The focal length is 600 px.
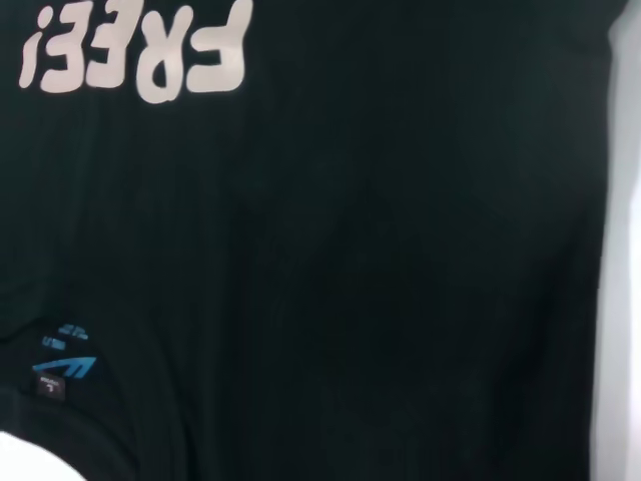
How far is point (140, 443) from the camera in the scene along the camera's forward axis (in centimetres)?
28.2

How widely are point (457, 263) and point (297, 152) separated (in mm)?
88

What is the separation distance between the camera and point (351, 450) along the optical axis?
0.763 feet

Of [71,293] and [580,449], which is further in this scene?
[71,293]

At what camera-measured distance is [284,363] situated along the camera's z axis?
253mm

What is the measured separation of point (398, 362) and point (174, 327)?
11.3 centimetres

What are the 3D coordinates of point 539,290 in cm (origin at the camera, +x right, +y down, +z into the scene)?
(7.3, 1.6, 20.9)

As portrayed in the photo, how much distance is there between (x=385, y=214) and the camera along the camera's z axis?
24.2 centimetres

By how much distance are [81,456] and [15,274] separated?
0.390 ft

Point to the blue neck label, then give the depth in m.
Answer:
(61, 364), 0.319 m

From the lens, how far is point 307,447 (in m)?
0.242

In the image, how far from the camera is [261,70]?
28.5 cm

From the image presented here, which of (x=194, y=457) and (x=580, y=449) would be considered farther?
(x=194, y=457)

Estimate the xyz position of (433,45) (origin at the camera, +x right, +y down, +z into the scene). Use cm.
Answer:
(4.3, -7.9, 24.4)

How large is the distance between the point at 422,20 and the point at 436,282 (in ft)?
0.351

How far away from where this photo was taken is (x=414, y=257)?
233mm

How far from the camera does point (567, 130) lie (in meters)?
0.213

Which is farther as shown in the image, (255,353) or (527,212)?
(255,353)
